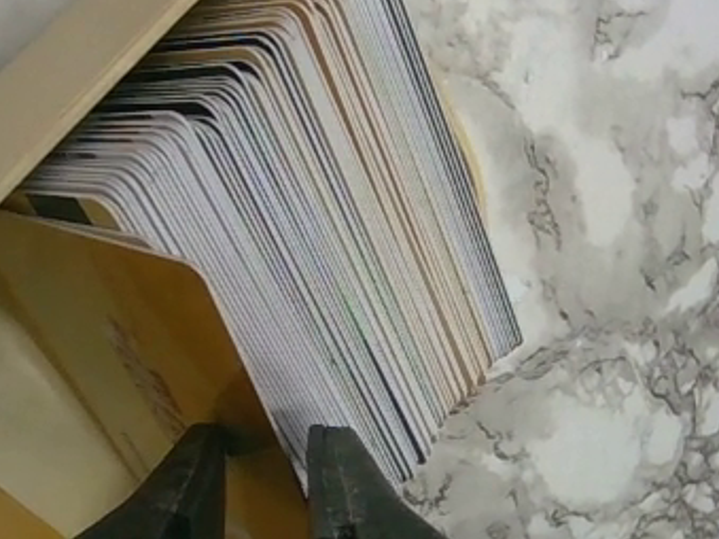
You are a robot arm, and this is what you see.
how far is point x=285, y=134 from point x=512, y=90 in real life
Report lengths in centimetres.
~14.8 cm
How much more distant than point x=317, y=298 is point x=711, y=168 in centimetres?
~22.2 cm
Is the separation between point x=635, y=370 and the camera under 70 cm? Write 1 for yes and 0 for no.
1
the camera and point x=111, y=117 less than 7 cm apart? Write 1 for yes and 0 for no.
0
